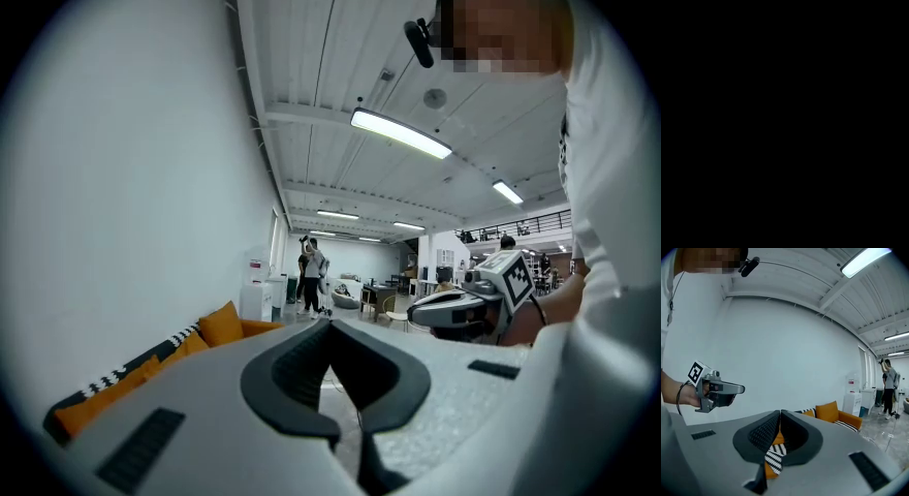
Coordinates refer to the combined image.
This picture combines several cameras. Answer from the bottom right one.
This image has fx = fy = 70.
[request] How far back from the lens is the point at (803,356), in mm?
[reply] 1266 mm
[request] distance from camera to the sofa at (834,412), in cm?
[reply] 115.9 cm
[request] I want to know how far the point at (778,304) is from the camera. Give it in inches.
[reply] 47.5 in
